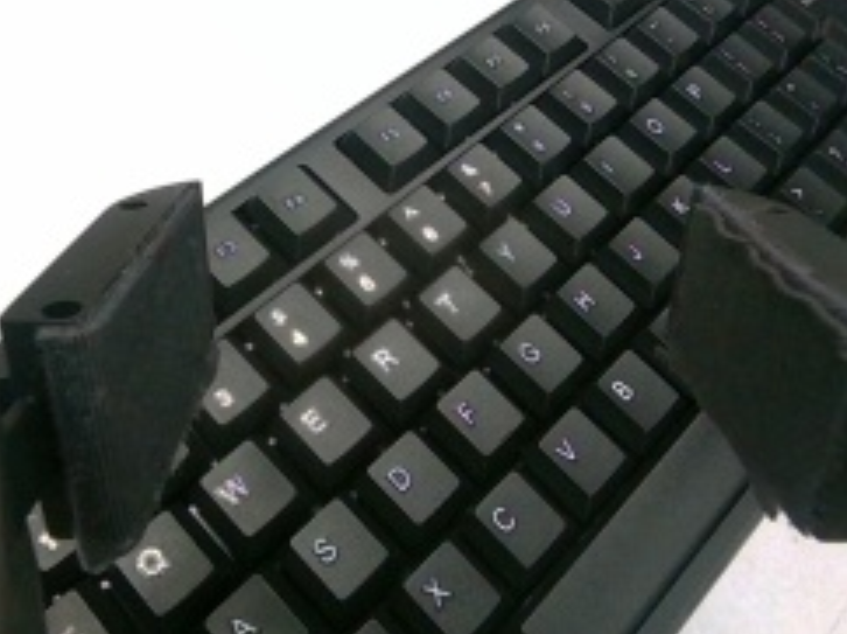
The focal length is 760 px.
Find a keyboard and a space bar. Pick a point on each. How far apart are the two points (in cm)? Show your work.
Keyboard: pixel (446, 534), depth ~ 14.2 cm
Space bar: pixel (586, 618), depth ~ 13.6 cm
Offset in the image plane ~ 2.8 cm
Depth offset = 14.2 - 13.6 = 0.6 cm
Total distance = sqrt(offset in the image plane**2 + depth offset**2) = sqrt(2.8**2 + 0.6**2) = 2.9 cm
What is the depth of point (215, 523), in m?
0.134
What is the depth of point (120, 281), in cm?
8.4
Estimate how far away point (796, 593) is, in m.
0.160
